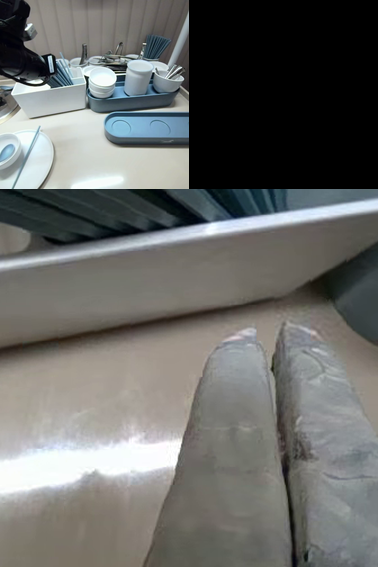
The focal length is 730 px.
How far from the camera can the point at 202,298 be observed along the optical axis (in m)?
0.312

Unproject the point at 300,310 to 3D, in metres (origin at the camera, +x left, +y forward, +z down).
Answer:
(-0.056, 0.368, -0.034)

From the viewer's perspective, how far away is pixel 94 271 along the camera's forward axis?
0.223m

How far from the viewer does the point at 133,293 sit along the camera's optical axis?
268 mm

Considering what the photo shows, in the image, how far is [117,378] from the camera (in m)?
0.344

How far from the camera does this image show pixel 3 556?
12.62 inches

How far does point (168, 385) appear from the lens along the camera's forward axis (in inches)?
13.69

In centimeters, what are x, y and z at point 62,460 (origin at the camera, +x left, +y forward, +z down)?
(5.7, 33.3, 3.7)

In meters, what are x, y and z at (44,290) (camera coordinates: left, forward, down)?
(0.045, 0.233, -0.028)

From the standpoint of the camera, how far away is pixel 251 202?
0.769ft

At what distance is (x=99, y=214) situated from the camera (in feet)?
0.617

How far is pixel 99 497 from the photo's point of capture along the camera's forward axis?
33.3 cm
